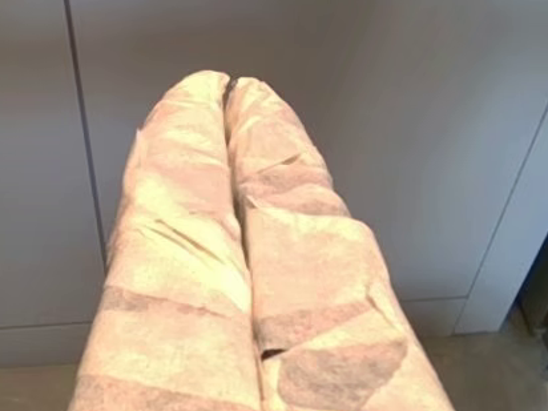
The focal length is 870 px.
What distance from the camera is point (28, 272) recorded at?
3.226 ft

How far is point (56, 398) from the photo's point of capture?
1.13 meters

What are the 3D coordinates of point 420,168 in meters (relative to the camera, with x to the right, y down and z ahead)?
(0.148, -0.041, 0.954)

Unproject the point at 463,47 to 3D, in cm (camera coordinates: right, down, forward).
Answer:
(16.7, -14.6, 82.7)

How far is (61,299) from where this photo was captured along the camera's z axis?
3.419 feet

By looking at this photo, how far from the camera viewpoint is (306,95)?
826 millimetres

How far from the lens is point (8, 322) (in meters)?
1.06

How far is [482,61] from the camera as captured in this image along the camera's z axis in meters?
0.84

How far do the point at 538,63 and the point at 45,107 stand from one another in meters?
0.46

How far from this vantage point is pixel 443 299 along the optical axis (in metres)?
1.18

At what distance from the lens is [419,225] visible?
1.04 metres

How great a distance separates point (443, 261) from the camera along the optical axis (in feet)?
3.63

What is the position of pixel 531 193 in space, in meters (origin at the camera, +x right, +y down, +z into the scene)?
(0.279, -0.016, 1.031)

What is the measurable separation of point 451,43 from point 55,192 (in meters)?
0.41
